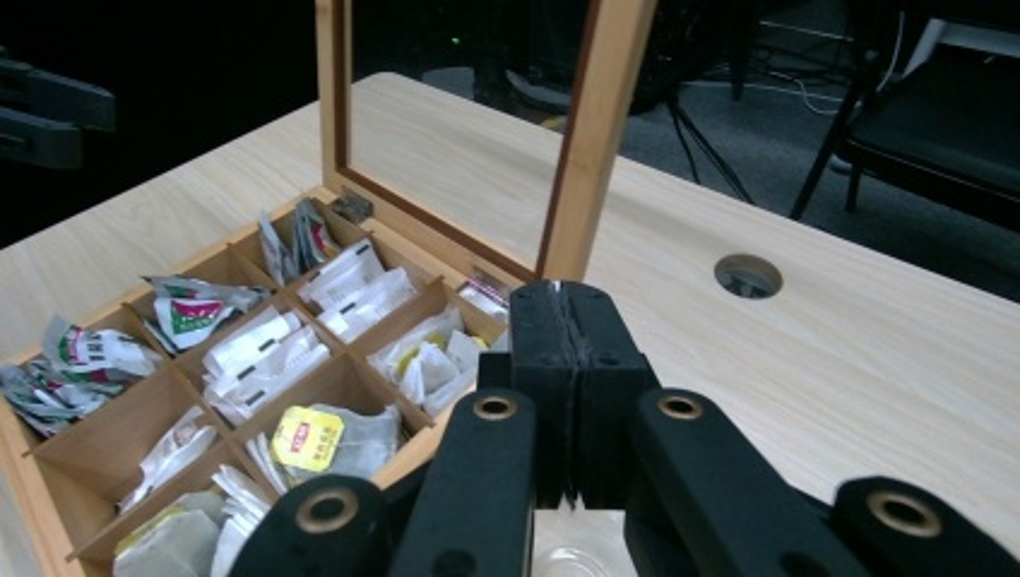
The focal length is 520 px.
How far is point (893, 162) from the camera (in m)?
0.888
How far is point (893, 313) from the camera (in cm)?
36.6
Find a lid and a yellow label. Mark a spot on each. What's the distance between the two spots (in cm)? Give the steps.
Lid: at (487, 186), depth ≈ 30.6 cm
Yellow label: at (309, 429), depth ≈ 26.1 cm
Difference across the image ≈ 15.7 cm
Depth difference = 30.6 - 26.1 = 4.5 cm
Total distance = √(difference across the image² + depth difference²) = √(15.7² + 4.5²) = 16.3 cm
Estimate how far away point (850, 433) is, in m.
0.306
